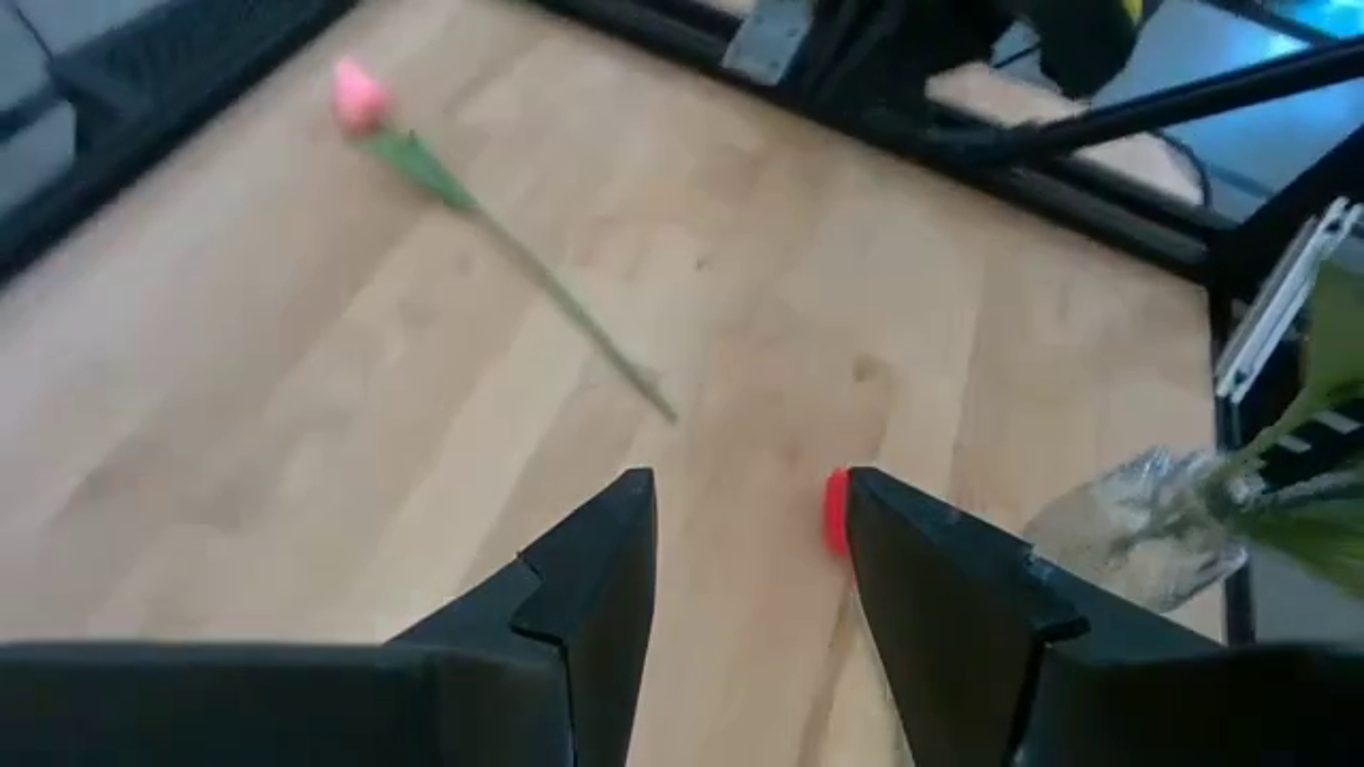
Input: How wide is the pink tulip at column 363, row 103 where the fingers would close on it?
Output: 3.6 centimetres.
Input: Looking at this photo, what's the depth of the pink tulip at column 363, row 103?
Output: 46.9 centimetres.
